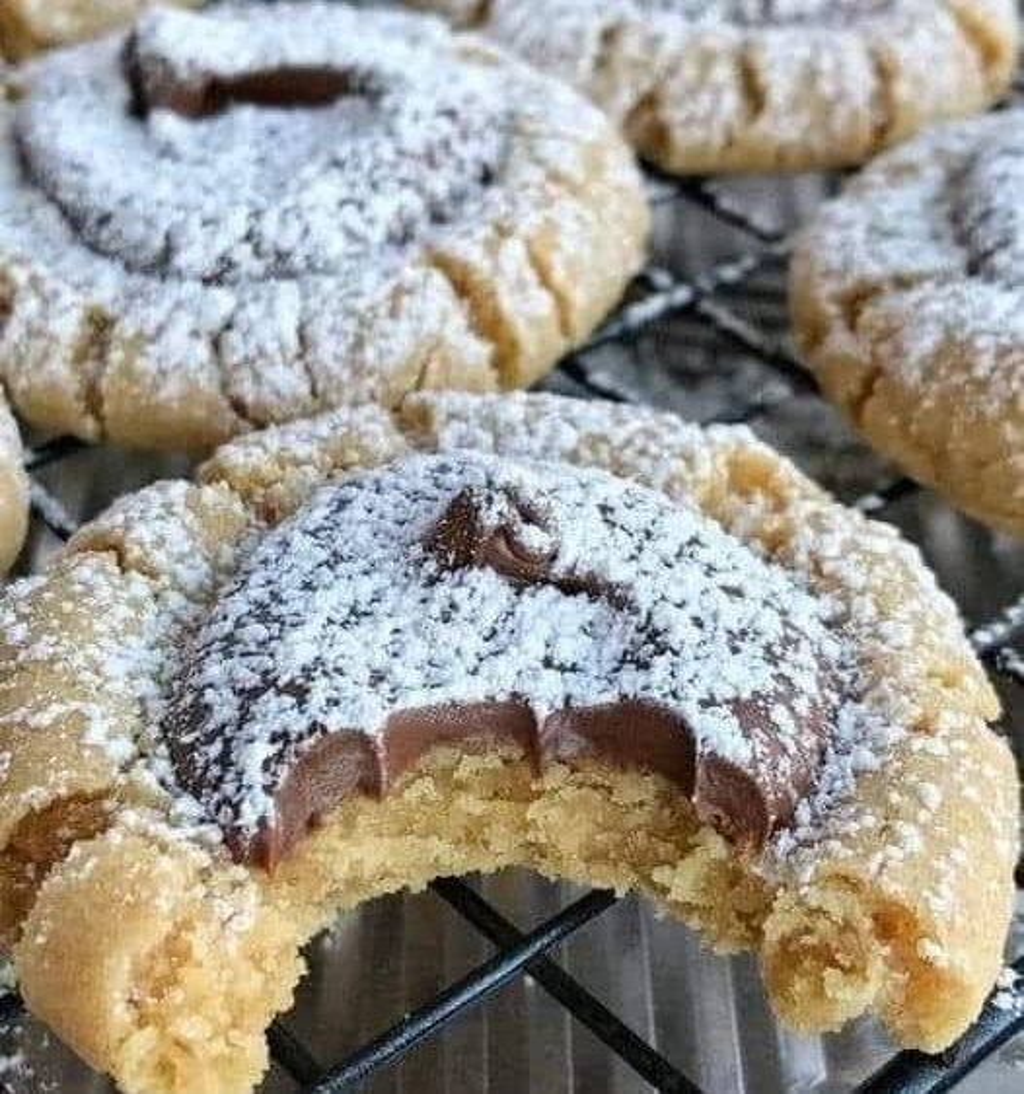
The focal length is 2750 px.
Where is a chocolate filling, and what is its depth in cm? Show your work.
Position in the image: (511, 719)
Endpoints: (172, 713), (826, 701)
Apparent size = √((826 − 172)² + (713 − 701)²) = 654 px
Real size ≈ 4.7 cm
Distance = focal length × real size ÷ apparent size = 2750 × 4.7 ÷ 654 = 19.8 cm
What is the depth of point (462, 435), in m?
0.225
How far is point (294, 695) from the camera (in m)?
0.196
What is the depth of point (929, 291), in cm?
24.6
